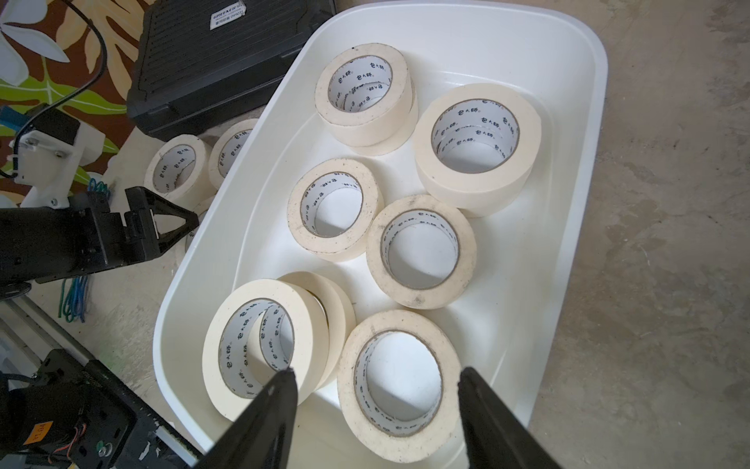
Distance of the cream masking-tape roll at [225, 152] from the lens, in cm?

~39.7 centimeters

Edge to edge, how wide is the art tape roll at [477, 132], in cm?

~11.6 centimeters

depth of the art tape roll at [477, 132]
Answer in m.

~0.316 meters

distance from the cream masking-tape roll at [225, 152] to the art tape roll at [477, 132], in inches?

~14.1 inches

